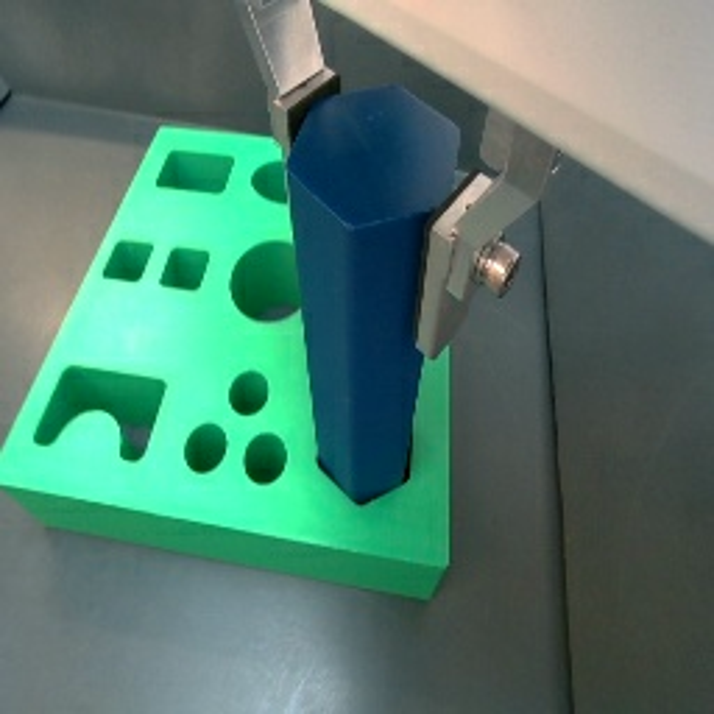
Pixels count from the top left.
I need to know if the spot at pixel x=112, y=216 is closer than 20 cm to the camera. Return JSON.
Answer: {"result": false}
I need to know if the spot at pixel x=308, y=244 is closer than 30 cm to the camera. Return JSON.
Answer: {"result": true}
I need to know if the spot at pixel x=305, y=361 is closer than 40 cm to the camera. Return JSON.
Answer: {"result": true}
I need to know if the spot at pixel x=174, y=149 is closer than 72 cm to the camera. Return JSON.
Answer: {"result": true}
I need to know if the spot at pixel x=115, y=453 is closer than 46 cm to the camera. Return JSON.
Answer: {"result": true}
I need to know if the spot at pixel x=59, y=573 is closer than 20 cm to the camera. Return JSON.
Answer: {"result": false}
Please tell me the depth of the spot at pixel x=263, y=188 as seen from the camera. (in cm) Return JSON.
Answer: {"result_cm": 33.1}
